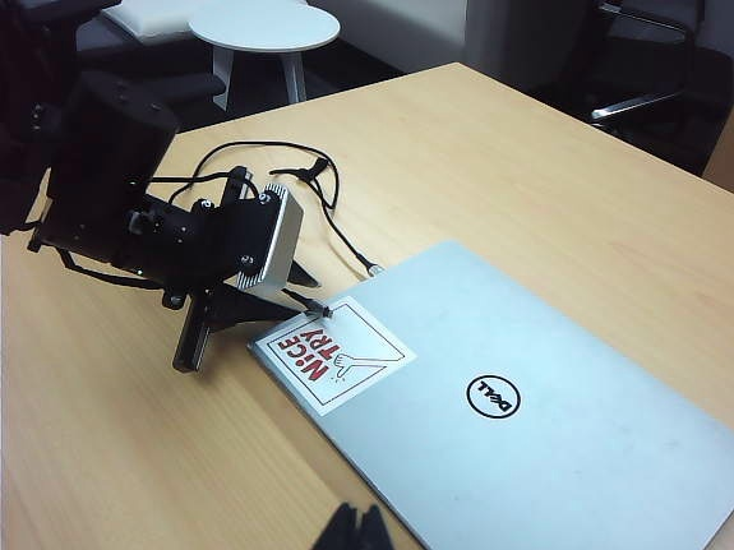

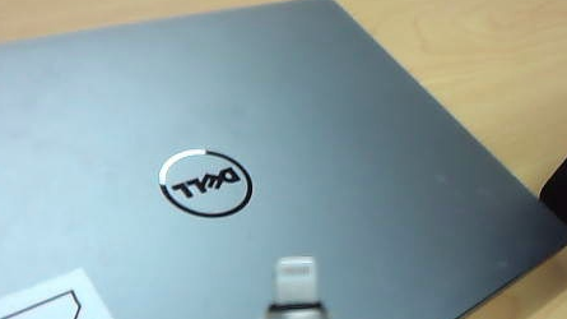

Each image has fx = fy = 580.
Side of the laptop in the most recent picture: left.
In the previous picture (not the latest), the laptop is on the right.
